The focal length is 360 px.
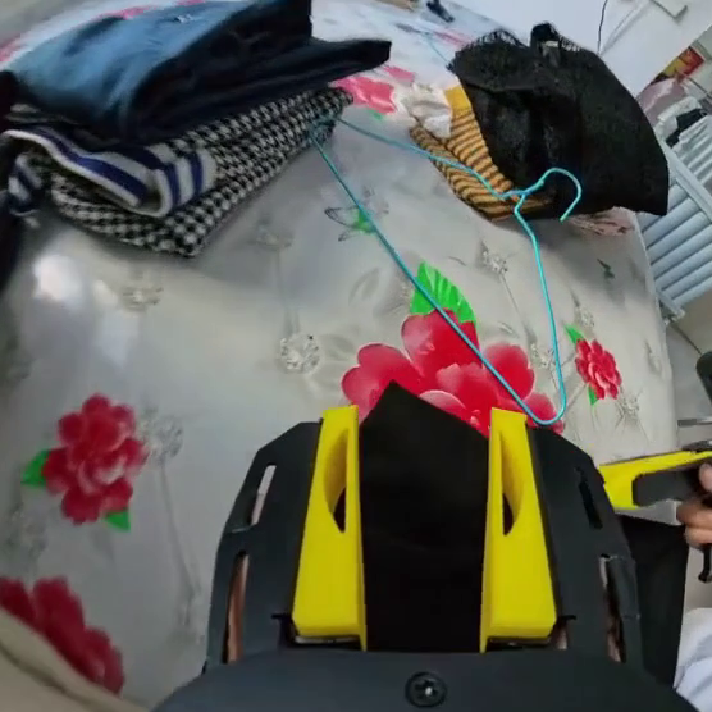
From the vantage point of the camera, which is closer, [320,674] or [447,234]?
[320,674]

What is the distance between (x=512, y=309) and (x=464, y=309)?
0.208 feet

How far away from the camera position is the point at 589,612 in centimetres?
4.7

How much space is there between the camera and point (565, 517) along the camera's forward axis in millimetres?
69

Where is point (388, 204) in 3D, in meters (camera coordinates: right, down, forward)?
(0.031, -0.168, 0.384)

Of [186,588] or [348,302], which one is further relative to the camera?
[348,302]

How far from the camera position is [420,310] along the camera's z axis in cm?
32.2

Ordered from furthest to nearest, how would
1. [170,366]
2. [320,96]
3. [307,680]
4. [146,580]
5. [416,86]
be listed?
[416,86] > [320,96] > [170,366] > [146,580] > [307,680]

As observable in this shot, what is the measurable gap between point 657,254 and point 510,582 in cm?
221.9

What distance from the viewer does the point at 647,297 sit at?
465 mm

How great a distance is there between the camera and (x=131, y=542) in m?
0.189

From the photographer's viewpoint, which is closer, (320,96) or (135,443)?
(135,443)

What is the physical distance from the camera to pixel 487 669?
1.53 inches

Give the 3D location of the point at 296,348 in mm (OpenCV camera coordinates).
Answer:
(-46, -6, 278)

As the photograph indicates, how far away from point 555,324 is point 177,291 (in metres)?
0.376

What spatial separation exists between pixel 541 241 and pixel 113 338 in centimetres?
48.4

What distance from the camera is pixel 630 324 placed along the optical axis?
41.4cm

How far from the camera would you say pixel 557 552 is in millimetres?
61

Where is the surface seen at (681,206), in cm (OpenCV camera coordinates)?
(151.9, -82.0, 121.6)

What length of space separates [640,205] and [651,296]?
0.198 meters

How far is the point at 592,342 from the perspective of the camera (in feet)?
1.217

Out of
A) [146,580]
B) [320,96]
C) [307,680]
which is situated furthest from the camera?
[320,96]

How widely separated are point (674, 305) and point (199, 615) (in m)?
2.479
